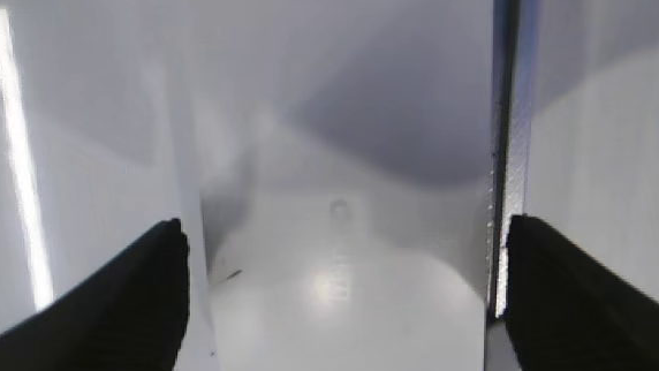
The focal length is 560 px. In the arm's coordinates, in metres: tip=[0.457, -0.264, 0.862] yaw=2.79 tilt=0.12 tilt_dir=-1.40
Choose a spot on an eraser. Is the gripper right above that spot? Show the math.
Eraser: at (345, 168)
Going straight down, the gripper lands at: (344, 245)
Gap right in the picture ≈ 0.001 m
Gap up in the picture ≈ 0.018 m
Picture right, in the arm's axes = (cos(yaw), sin(yaw)) = (cos(2.79), sin(2.79)) = (-0.939, 0.344)
Picture up, in the arm's axes = (-sin(yaw), cos(yaw)) = (-0.344, -0.939)
Move = gap right · picture right + gap up · picture up = 0.001 · (-0.939, 0.344) + 0.018 · (-0.344, -0.939) = (-0.007, -0.017) m
Goal = tip + move = (0.457, -0.264) + (-0.007, -0.017) = (0.450, -0.281) m
Distance to move = √((-0.007)² + (-0.017)²) = 0.018 m
Lined up (within 0.02 m)? 0.018 < 0.02, so yes
